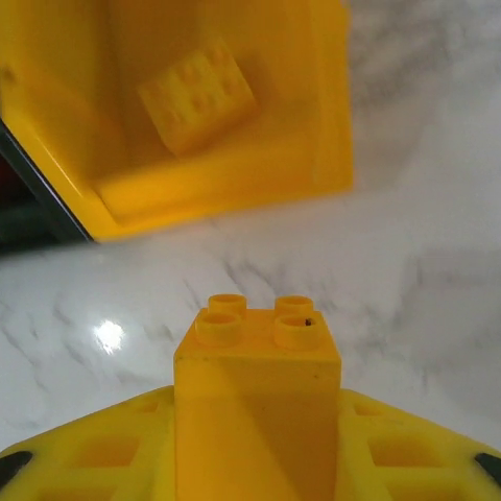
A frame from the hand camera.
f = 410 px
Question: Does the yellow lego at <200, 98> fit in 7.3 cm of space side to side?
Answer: yep

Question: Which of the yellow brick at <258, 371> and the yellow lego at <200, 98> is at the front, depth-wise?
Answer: yellow brick

